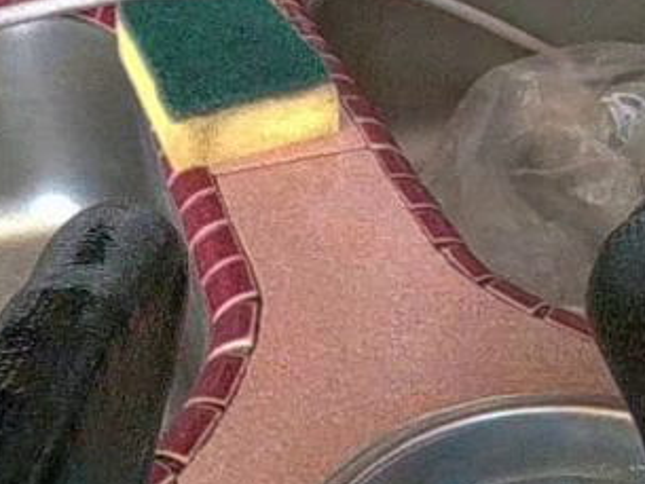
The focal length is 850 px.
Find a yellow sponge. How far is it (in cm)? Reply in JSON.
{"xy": [231, 85], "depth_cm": 32.2}
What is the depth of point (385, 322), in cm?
25.5
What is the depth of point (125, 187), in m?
0.47
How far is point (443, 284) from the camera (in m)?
0.27
